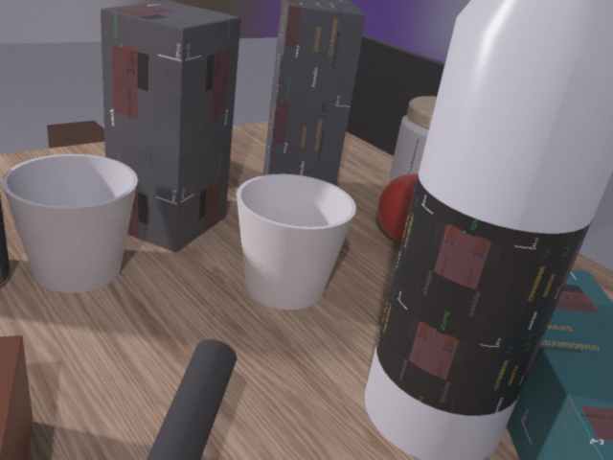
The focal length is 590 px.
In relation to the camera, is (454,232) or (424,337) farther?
(424,337)

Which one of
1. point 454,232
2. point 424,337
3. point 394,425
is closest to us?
point 454,232

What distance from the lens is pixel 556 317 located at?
0.37 m

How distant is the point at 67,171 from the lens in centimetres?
45.8

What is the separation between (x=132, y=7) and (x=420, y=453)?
1.226 feet

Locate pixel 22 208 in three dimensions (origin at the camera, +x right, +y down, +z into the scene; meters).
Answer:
(-0.187, -0.014, 0.389)

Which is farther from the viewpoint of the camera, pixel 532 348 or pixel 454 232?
pixel 532 348

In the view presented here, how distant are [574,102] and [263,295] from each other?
27.0cm

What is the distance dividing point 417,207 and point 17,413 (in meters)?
0.22

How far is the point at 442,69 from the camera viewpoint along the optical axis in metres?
1.84

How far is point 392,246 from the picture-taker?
21.88 inches

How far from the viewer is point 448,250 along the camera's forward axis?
0.28m

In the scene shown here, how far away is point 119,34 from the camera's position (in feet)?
1.42

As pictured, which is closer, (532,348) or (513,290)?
(513,290)

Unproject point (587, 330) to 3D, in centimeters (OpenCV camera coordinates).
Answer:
(17.1, 6.1, 35.9)

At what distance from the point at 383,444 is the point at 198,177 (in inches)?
10.23

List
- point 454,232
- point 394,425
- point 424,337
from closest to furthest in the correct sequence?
point 454,232 → point 424,337 → point 394,425

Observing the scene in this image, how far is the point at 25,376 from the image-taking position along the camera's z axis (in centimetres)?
30.4

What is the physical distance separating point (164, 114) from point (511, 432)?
32.5cm

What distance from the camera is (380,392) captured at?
0.35m

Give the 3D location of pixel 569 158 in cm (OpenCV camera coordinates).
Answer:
(11.1, -3.0, 24.9)

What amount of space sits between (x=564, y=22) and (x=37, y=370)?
339 millimetres

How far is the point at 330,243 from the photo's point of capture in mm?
420
